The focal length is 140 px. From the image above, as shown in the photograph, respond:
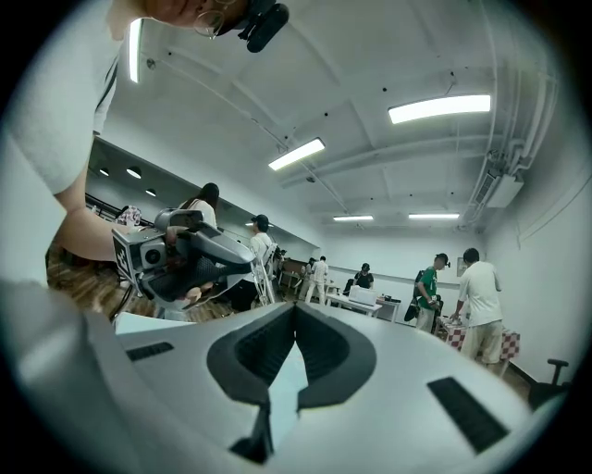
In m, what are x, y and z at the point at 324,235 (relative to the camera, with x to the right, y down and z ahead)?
(1.362, 0.050, 6.289)

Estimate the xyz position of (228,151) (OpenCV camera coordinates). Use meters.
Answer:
(-1.704, -2.141, 3.105)

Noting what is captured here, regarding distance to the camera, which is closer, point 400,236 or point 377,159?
point 377,159

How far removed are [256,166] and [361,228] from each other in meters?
4.14

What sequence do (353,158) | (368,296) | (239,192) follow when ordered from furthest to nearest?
(239,192) > (353,158) > (368,296)

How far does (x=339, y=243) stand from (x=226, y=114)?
5.58 meters

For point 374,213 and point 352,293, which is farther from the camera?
point 374,213

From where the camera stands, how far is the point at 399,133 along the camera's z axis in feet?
6.02

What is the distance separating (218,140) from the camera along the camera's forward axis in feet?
9.38

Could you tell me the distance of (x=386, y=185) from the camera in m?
3.12

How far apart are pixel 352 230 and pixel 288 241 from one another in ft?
9.11

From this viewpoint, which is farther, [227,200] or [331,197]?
[331,197]

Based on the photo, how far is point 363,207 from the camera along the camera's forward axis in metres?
4.13

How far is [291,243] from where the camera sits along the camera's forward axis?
20.284 ft

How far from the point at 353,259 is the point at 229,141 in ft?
17.90

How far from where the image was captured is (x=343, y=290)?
195.54 inches

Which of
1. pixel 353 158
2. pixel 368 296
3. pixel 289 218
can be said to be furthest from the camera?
pixel 289 218

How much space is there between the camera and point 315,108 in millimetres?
2068

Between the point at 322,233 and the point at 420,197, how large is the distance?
4009 millimetres

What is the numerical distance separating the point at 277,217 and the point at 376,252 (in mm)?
3570

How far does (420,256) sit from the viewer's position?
327.8 centimetres

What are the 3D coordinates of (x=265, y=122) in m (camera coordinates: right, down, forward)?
(-0.650, -2.485, 2.597)

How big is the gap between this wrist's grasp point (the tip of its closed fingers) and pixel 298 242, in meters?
6.10

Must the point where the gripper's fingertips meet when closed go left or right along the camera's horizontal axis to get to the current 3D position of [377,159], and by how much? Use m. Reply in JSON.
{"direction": "right", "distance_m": 1.712}

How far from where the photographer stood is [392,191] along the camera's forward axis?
3164 millimetres

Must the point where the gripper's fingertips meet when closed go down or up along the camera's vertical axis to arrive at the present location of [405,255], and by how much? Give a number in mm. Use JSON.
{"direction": "down", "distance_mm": 580}

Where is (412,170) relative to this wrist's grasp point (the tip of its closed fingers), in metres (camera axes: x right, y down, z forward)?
(2.544, -1.426, 2.233)
